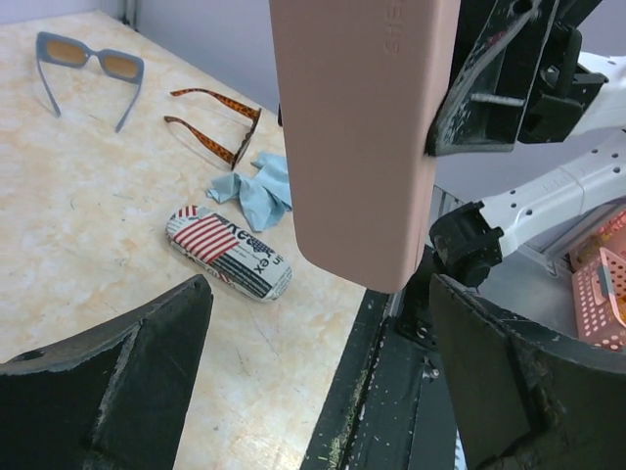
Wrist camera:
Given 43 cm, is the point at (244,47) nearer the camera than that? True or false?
False
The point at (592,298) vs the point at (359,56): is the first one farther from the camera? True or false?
True
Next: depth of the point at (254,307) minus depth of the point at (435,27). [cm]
32.5
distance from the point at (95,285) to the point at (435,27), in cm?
39.4
